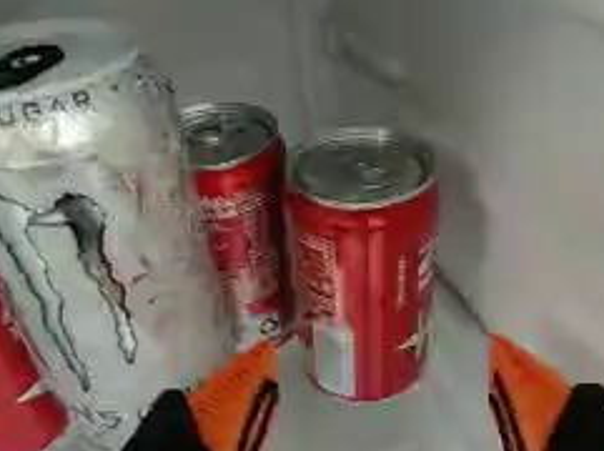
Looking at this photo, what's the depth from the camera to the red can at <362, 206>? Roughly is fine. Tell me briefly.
8 in from the camera.
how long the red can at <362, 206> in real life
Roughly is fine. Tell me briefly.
Looks like 4 in.
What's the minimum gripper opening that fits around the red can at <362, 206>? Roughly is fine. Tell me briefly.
Probably around 2 in.
